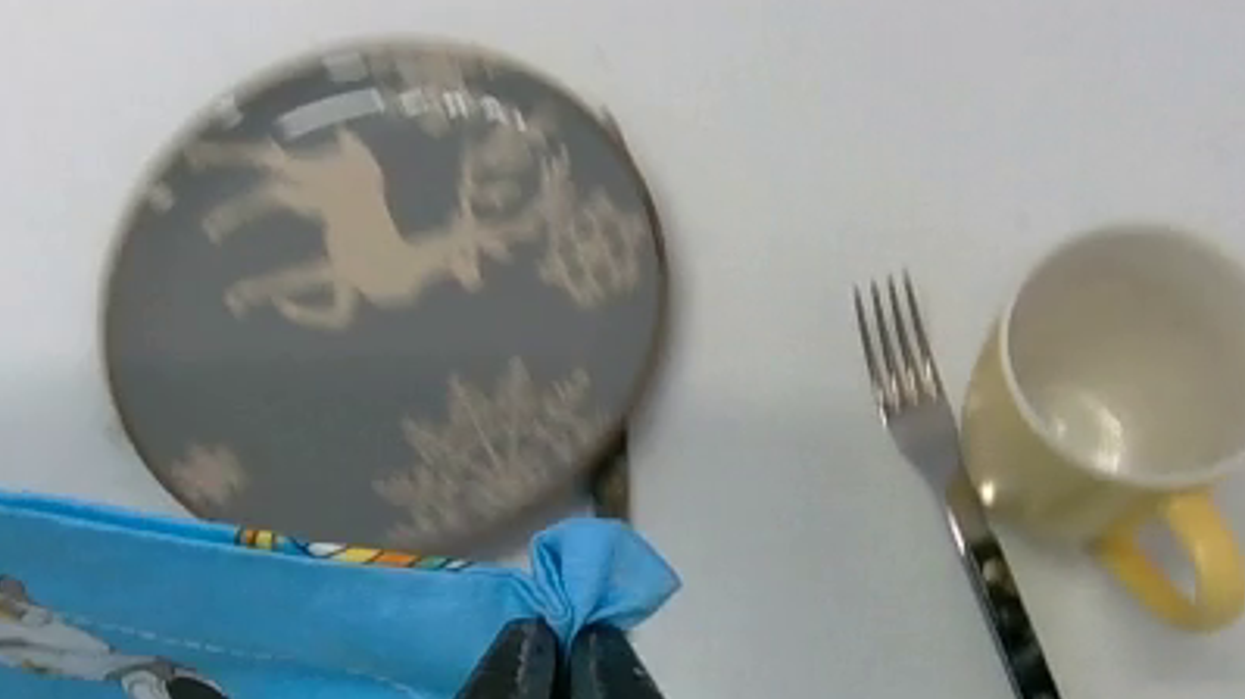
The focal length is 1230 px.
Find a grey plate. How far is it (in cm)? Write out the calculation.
Position in the image: (388, 285)
Edge pixels: (123, 239), (656, 346)
Size in the image = sqrt((656 - 123)**2 + (346 - 239)**2) = 544 px
Real size ~ 21.0 cm
Depth = focal length * real size / size in the image = 1230 * 21.0 / 544 = 47.5 cm
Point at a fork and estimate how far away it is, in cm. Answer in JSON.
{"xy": [906, 385], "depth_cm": 44.8}
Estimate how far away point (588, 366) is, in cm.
44.9
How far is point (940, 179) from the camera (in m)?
0.473
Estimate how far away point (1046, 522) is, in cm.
40.1
